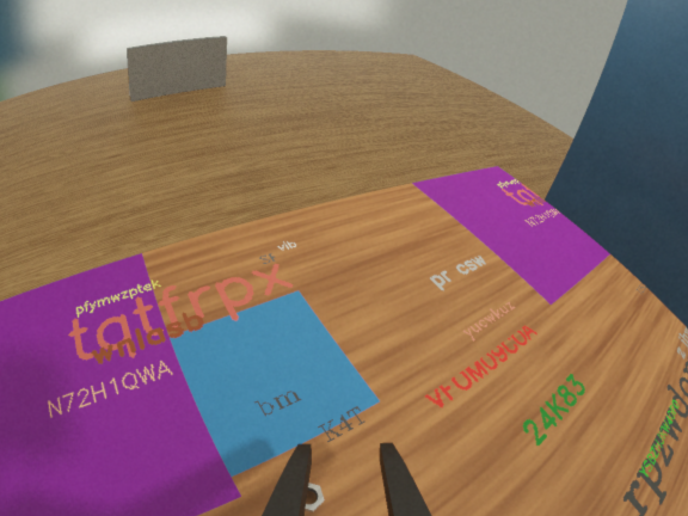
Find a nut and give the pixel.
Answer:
(318, 495)

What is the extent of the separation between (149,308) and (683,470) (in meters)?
0.302

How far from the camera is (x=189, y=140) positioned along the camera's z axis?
2192 millimetres

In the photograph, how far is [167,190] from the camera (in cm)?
176.9

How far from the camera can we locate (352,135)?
254.0cm

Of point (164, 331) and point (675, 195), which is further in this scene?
point (675, 195)

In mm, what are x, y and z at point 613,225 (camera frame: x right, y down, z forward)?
(372, -48, 432)

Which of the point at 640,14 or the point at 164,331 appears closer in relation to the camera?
the point at 164,331

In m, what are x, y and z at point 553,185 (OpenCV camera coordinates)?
(0.311, -0.109, 0.499)

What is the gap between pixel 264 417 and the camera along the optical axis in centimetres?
13.7

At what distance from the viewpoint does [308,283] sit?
0.638ft

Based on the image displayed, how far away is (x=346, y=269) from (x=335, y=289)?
0.017 metres

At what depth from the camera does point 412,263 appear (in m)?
0.219

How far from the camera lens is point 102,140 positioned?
209.7 cm

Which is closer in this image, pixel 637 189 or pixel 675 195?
pixel 675 195

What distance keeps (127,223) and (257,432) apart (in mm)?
1722

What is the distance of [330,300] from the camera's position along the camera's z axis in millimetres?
188

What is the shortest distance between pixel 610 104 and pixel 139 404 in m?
0.565
